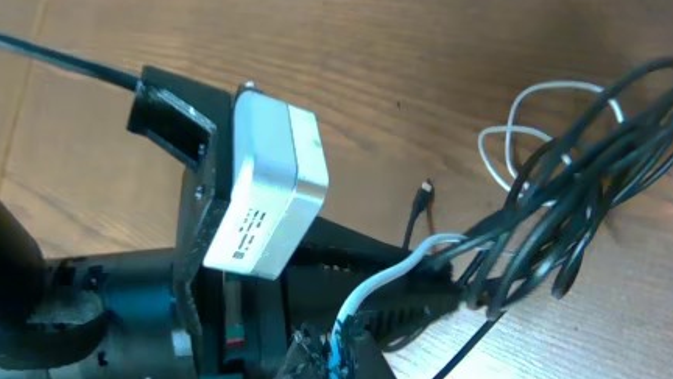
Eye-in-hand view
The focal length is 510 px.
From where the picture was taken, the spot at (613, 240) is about 34 centimeters away.
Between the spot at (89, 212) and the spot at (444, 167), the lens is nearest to the spot at (444, 167).
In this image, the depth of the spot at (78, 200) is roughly 70 centimeters.
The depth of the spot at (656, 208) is 33 centimeters.
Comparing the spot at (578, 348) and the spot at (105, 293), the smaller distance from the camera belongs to the spot at (105, 293).
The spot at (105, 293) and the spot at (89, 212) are 56 centimeters apart.
